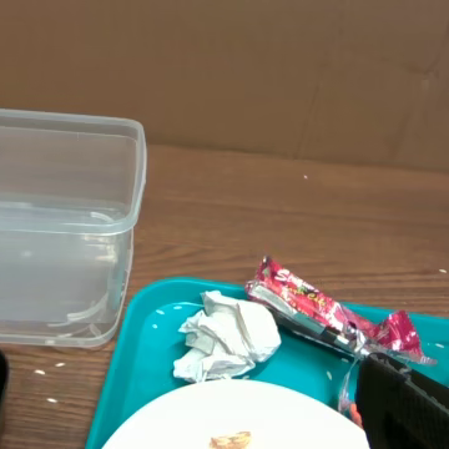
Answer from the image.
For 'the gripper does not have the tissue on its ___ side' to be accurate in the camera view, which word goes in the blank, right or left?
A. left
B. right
A.
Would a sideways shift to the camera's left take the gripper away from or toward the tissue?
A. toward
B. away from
B.
